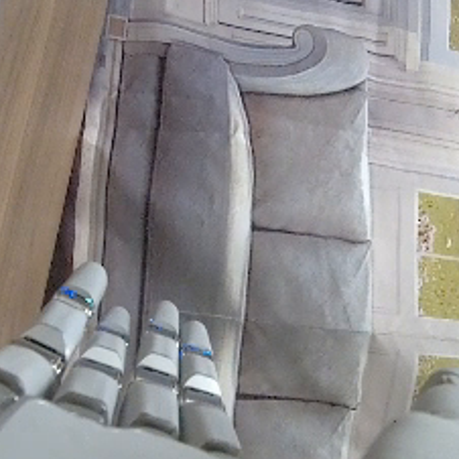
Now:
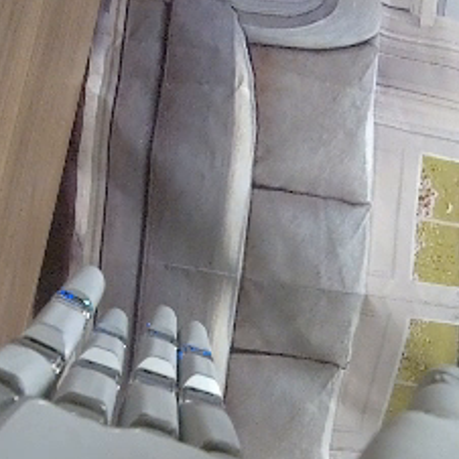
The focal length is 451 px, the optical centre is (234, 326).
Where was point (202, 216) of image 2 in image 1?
[202, 260]
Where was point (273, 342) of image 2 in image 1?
[280, 385]
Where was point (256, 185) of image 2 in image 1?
[256, 227]
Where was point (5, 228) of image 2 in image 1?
[3, 280]
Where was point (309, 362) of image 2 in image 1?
[318, 405]
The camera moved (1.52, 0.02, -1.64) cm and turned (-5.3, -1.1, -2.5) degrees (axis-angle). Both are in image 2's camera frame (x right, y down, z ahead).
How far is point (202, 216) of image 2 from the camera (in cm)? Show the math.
In image 1: (202, 260)
Lens distortion: small, but non-square pixels can throw off triangulation
Depth ≈ 53.4 cm
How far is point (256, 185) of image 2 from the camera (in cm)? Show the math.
In image 1: (256, 227)
Lens distortion: small, but non-square pixels can throw off triangulation
Depth ≈ 53.2 cm
